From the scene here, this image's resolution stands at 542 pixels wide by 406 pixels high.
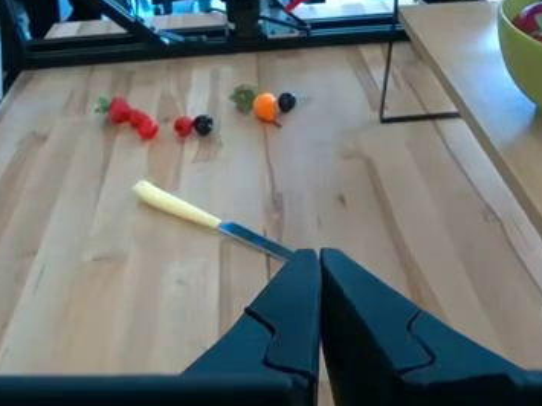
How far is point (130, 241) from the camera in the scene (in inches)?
19.04

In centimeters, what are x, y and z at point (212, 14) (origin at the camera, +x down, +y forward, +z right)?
(-33.7, 88.0, -10.3)

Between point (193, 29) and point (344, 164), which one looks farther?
point (193, 29)

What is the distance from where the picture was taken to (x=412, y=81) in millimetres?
688

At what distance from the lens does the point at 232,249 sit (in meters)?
0.470

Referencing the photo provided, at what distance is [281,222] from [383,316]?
422 mm

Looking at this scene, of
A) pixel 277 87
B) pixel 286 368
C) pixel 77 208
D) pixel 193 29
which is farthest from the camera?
pixel 193 29

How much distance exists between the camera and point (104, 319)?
418 mm

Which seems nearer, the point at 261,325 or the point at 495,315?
the point at 261,325

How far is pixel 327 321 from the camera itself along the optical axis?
0.305 feet

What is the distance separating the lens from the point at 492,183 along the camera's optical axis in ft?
1.708

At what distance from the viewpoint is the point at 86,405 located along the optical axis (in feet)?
0.112

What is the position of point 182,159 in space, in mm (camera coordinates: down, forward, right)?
(-51, 580, -103)

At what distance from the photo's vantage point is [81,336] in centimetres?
40.6

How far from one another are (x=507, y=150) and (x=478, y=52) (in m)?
0.148

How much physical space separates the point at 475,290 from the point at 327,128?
0.903ft

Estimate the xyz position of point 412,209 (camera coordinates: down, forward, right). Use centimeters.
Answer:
(0.7, 49.7, 14.3)

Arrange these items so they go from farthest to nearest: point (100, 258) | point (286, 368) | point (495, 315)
point (100, 258) > point (495, 315) > point (286, 368)

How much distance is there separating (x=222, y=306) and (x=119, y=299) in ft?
0.295

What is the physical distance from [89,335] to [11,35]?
0.540 meters

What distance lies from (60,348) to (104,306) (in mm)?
48

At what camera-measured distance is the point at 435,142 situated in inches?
22.93

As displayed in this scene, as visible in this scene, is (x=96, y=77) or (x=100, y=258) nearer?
(x=100, y=258)
